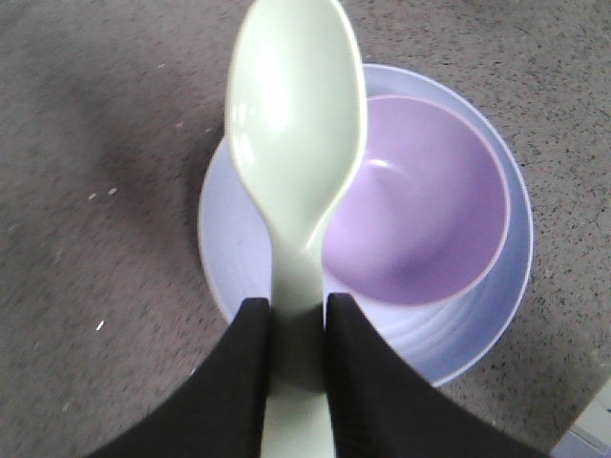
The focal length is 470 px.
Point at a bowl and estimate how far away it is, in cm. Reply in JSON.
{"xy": [416, 234], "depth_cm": 33.2}
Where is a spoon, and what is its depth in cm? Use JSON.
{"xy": [296, 110], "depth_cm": 13.7}
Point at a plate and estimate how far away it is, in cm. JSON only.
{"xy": [442, 339], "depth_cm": 31.0}
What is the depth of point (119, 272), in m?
0.327
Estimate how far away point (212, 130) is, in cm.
35.2
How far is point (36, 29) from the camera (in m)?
0.366
